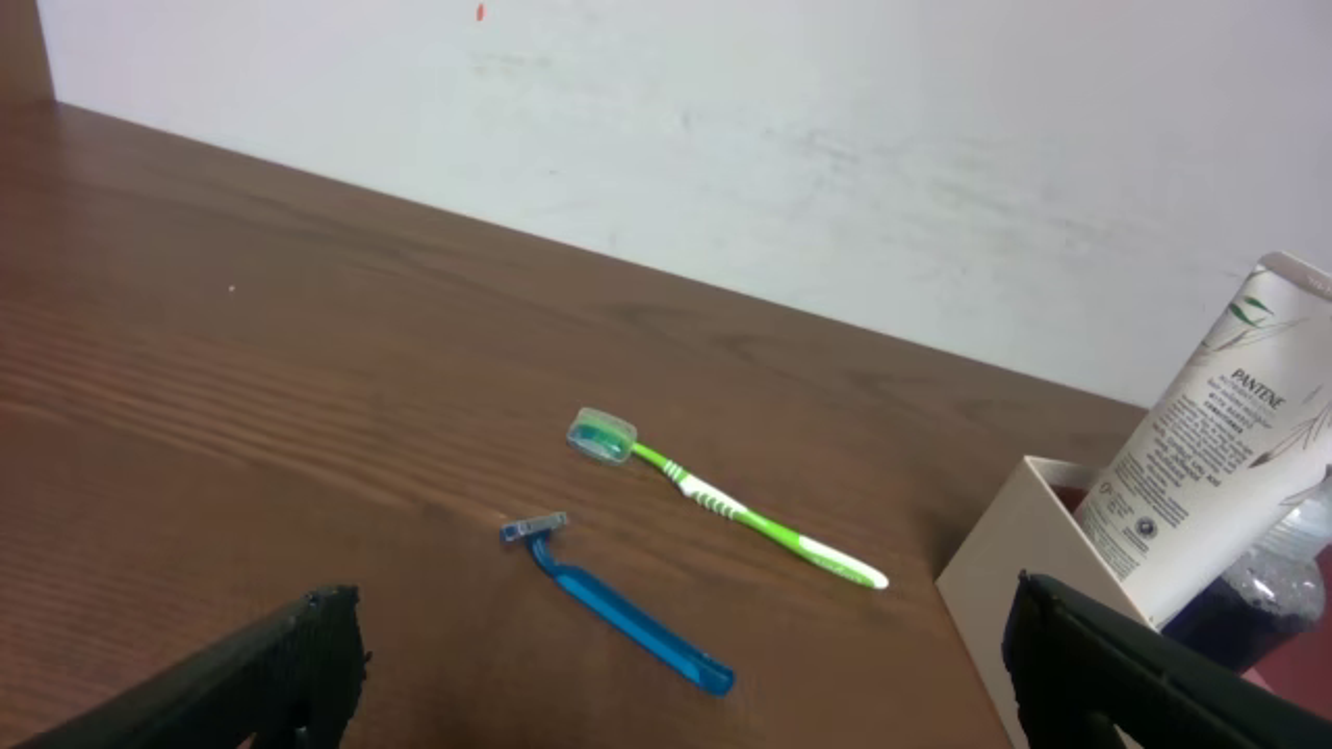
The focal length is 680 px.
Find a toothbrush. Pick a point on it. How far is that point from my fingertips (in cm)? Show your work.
Where the fingertips would meet: at (663, 615), depth ≈ 9.5 cm
Toothbrush: at (604, 435), depth ≈ 37.5 cm
Forward = object depth − fingertip depth = 37.5 − 9.5 = 28.0 cm
Right of the fingertips ≈ -3.6 cm
Down from the fingertips ≈ -0.1 cm
Straight-line distance = √(forward² + right² + down²) = √(28.0² + (-3.6)² + (-0.1)²) = 28.2 cm
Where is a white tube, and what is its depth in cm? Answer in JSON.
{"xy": [1228, 450], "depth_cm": 23.6}
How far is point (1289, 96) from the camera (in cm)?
50.4
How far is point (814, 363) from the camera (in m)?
0.546
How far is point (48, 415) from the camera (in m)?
0.301
